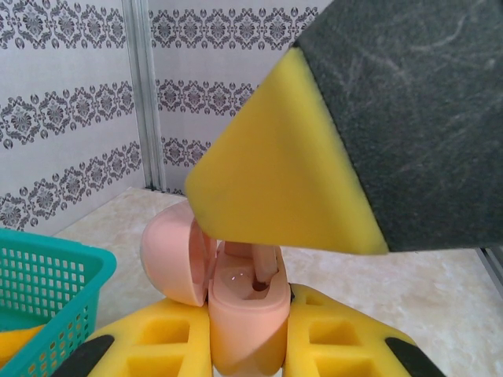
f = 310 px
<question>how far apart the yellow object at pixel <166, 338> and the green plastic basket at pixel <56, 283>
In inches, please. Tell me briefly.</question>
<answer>Approximately 13.8 inches.</answer>
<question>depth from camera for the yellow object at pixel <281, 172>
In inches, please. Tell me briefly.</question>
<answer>Close to 2.0 inches.</answer>
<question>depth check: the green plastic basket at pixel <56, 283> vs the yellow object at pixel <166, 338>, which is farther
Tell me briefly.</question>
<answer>The green plastic basket is deeper.</answer>
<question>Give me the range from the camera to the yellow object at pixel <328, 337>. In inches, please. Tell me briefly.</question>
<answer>The yellow object at pixel <328, 337> sits about 2.8 inches away.</answer>
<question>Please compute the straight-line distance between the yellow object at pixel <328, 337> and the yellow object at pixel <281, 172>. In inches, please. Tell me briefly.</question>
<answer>Around 1.7 inches, point to point.</answer>
